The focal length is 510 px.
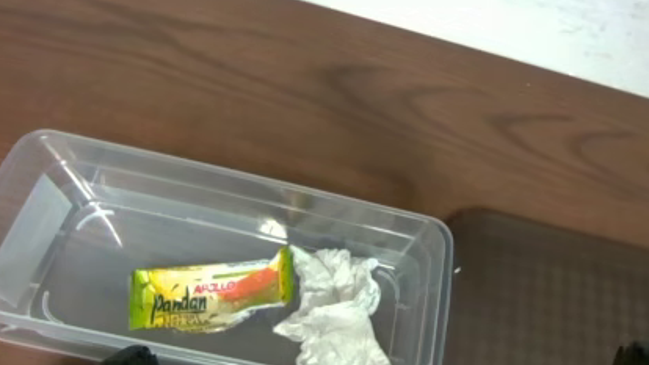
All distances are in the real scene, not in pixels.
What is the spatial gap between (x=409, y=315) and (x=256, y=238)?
5.99 inches

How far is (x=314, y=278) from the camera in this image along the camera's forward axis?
16.79 inches

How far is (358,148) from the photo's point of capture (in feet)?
1.74

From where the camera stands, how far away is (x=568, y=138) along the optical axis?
56.2cm

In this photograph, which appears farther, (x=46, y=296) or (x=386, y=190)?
(x=386, y=190)

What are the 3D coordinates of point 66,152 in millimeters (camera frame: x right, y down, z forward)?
(-191, -22, 404)

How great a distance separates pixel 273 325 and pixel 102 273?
149mm

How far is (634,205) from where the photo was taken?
527 millimetres

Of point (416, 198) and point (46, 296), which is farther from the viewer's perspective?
point (416, 198)

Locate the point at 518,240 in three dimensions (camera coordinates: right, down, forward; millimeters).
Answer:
(195, 58, 492)

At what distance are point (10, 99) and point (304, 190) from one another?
32.9 cm

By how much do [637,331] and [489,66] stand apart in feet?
1.10

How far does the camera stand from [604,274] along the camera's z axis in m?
0.48

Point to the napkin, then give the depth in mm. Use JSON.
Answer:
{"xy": [333, 318], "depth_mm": 401}

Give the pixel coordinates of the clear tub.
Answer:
(240, 177)

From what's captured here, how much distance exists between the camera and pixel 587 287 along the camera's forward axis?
475 mm

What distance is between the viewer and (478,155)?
53.9 centimetres

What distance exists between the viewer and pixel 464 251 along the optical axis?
481 mm

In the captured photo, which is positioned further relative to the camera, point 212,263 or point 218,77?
point 218,77
